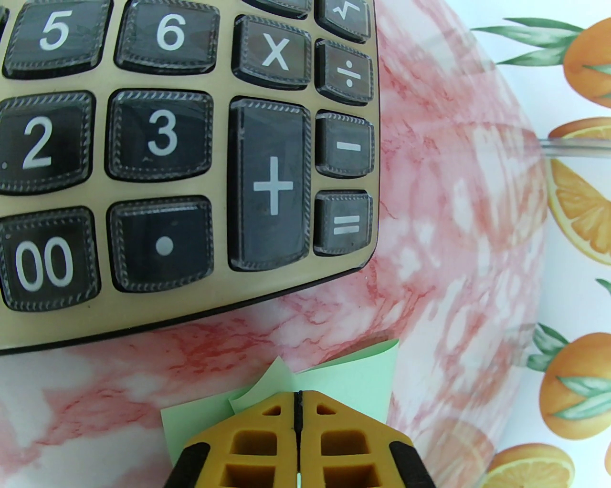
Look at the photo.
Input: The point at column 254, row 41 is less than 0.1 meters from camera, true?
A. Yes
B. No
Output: A
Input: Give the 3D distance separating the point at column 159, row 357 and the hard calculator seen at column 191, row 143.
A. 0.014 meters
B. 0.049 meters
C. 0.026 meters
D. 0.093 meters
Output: B
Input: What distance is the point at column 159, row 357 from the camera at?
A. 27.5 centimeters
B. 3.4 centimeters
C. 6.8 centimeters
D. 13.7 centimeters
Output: C
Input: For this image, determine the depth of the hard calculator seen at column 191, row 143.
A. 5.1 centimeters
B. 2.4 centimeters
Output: A
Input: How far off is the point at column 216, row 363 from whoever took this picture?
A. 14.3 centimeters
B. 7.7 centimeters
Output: B
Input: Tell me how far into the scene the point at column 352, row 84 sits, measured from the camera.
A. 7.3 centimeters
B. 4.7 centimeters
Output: A
